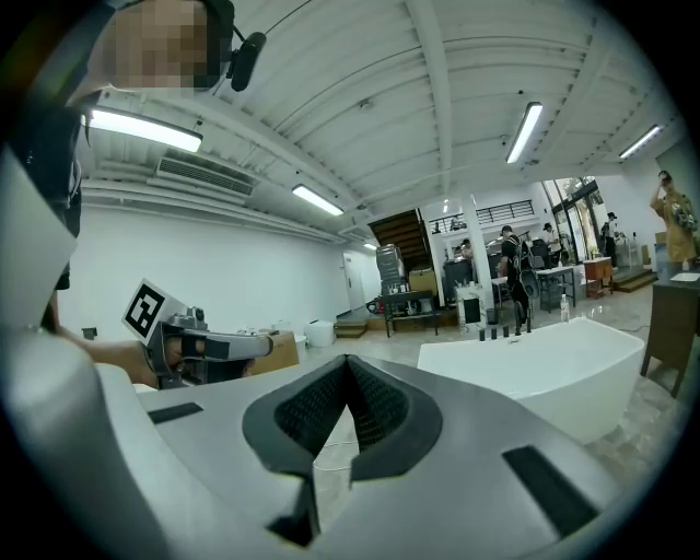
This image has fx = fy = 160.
By what amount is the spot at pixel [278, 231] deeper than the spot at pixel [203, 207]?
The gap is 4.5 ft.
Need the closer of the spot at pixel [327, 257] and the spot at pixel [360, 199] to the camera.
I'd say the spot at pixel [360, 199].
Say the depth of the spot at pixel [426, 325].
The camera is 10.7 ft from the spot at pixel [426, 325].
